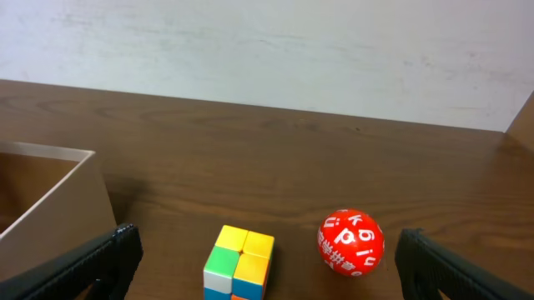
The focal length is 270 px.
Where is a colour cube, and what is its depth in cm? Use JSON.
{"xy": [238, 265], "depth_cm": 21.6}
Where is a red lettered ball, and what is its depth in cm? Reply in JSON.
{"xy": [349, 233], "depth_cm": 24.4}
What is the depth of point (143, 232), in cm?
29.5
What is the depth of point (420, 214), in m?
0.360
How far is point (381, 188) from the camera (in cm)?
40.0
